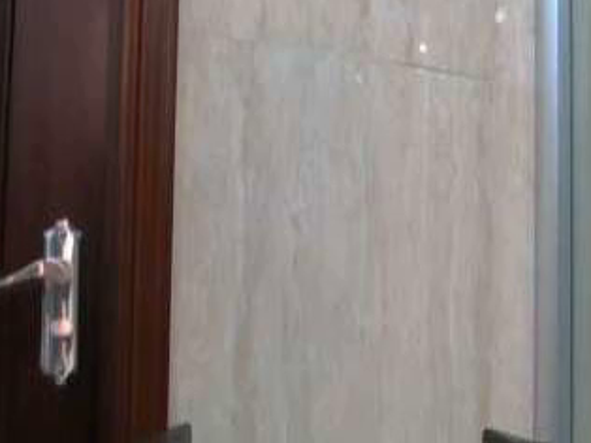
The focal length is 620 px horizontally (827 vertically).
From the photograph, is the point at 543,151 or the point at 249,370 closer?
the point at 249,370

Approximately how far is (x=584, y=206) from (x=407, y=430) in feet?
1.056

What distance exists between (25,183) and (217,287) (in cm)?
24.9

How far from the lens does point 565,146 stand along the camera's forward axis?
0.805 m

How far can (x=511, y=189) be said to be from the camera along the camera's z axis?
0.809m

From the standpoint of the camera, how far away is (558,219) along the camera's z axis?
2.620 feet

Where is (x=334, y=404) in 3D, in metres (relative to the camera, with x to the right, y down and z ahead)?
(0.048, 0.162, 0.719)

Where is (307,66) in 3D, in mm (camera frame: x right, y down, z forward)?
(18, -140, 740)

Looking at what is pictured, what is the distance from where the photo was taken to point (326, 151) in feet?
2.421

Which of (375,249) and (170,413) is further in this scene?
(375,249)

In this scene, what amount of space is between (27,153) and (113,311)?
7.59 inches

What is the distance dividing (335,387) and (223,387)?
0.135 m

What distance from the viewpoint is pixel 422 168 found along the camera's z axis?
30.43 inches

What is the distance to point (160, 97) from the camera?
668mm

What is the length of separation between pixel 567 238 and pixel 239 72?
0.456m

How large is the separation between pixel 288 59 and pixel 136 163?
8.07 inches

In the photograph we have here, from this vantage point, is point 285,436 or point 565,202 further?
point 565,202

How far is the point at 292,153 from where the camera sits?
28.59 inches

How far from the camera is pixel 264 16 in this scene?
72.8 centimetres

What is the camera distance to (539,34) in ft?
2.744

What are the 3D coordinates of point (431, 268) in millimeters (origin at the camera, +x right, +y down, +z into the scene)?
(176, 44, 767)
